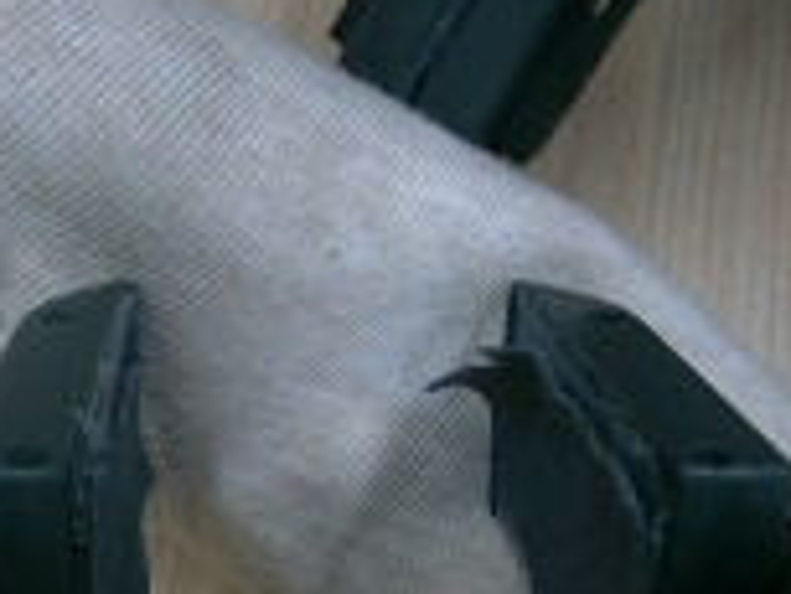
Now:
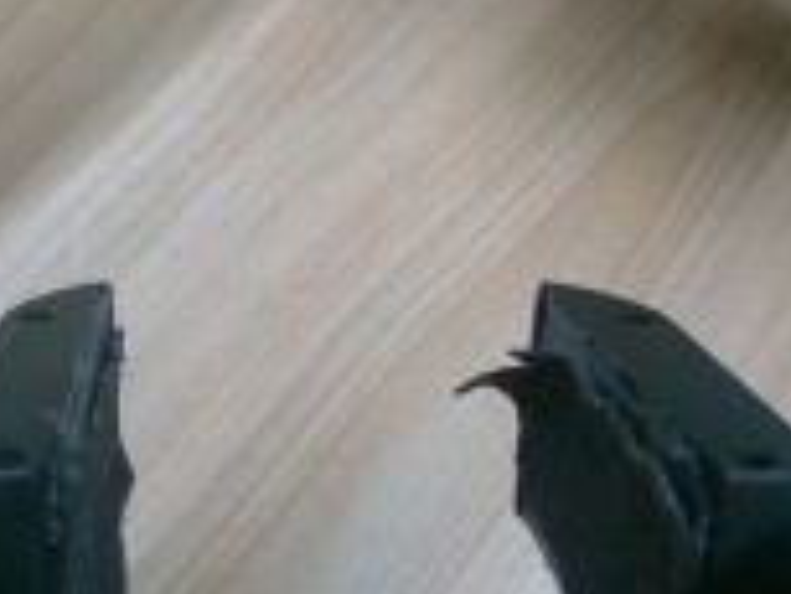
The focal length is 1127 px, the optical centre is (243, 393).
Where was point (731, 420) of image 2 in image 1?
on the gripper
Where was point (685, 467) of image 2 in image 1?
on the gripper
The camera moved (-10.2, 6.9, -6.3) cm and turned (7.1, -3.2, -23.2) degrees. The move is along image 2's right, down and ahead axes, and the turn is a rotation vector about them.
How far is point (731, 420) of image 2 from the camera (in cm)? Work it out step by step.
In image 1: it moves with the camera, so can't triangulate
Depth by eye ≈ 8.3 cm
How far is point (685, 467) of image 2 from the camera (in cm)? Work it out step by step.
In image 1: it moves with the camera, so can't triangulate
Depth by eye ≈ 8.1 cm
